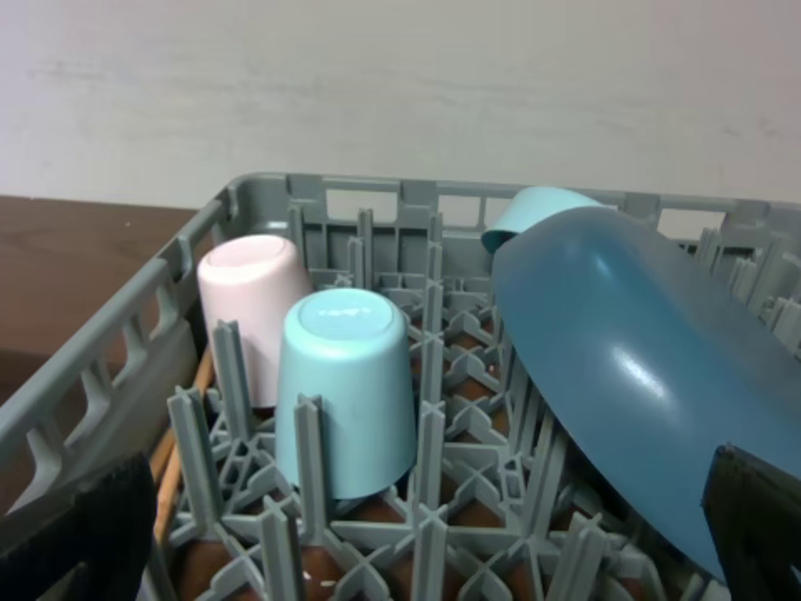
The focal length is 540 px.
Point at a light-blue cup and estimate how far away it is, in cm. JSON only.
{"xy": [344, 351], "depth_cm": 23.2}
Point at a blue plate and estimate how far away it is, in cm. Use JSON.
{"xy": [666, 378], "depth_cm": 18.3}
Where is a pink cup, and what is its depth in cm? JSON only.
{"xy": [252, 269], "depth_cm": 29.4}
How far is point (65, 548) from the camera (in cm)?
6.8
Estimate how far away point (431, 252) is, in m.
0.425
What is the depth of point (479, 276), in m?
0.482
